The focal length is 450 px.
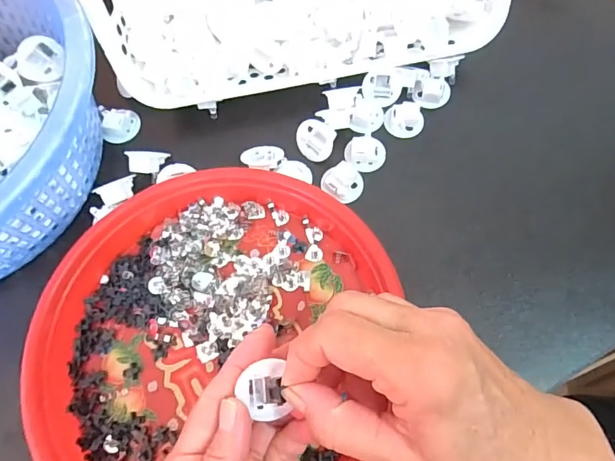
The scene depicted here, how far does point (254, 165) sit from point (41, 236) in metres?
0.157

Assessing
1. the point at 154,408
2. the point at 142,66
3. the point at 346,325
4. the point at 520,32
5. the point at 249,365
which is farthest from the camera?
the point at 520,32

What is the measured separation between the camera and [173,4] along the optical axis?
351mm

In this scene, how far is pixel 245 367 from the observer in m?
0.223

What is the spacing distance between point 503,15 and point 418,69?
0.078 m

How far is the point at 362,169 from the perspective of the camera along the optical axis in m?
0.358

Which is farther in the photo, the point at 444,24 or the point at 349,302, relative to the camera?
the point at 444,24

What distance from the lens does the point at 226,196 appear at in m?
0.348

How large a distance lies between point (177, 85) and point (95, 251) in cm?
14.2

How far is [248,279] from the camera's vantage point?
1.071 ft

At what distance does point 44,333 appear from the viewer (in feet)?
0.999

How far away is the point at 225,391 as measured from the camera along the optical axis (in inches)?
8.82

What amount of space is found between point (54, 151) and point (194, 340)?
0.146 m

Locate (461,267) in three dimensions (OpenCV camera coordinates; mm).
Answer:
(118, 28, 337)

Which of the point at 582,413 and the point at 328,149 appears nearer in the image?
the point at 582,413

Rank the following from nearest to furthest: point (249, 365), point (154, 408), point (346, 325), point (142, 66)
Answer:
point (346, 325) < point (249, 365) < point (154, 408) < point (142, 66)

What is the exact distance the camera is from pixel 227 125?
430 mm

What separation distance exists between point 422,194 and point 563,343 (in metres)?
0.149

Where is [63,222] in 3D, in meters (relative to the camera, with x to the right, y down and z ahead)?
(-0.177, -0.006, 0.336)

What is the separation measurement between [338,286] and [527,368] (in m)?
0.140

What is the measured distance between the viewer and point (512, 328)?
313 mm

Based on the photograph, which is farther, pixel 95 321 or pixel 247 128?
pixel 247 128

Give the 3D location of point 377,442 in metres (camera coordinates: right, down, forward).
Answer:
(0.029, 0.088, 0.185)
